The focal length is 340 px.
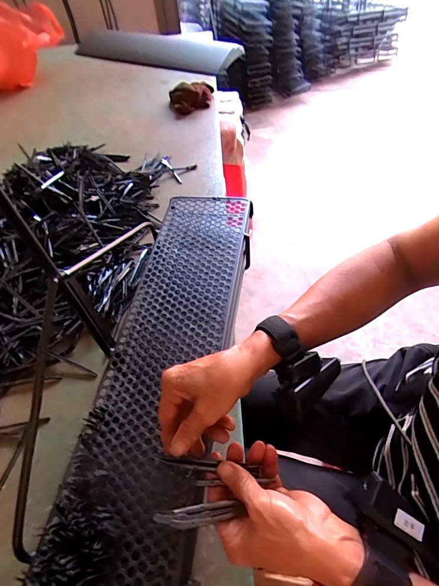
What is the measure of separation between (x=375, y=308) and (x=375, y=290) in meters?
0.026

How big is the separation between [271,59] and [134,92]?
2.857 ft

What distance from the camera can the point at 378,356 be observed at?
109.2 cm

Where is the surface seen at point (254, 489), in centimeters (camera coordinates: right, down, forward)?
(3.0, 16.5, 28.5)

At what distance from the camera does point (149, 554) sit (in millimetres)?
305

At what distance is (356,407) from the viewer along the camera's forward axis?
0.466 m

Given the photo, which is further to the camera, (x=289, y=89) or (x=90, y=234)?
(x=289, y=89)

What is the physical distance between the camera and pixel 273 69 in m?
1.588

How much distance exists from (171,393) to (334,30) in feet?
6.947

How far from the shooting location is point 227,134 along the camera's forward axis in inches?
40.67

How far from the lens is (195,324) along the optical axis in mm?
446

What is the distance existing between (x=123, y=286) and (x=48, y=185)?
236 mm

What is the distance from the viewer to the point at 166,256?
52.0cm

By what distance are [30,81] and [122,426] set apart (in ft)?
3.748

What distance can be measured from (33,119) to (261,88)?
1.133m

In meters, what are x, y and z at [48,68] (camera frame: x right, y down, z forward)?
(-0.548, -0.721, 1.087)

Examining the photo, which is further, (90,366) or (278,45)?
(278,45)

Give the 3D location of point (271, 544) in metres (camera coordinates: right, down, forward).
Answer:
(0.040, 0.193, 0.260)

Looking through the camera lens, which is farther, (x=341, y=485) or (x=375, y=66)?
(x=375, y=66)

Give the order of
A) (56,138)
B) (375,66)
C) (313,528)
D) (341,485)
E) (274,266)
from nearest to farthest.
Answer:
1. (313,528)
2. (341,485)
3. (56,138)
4. (274,266)
5. (375,66)

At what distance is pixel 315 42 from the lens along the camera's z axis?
1.668m

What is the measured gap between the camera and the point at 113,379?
1.352 feet

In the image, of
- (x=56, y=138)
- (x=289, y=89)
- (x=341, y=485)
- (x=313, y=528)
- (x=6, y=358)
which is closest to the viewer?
(x=313, y=528)
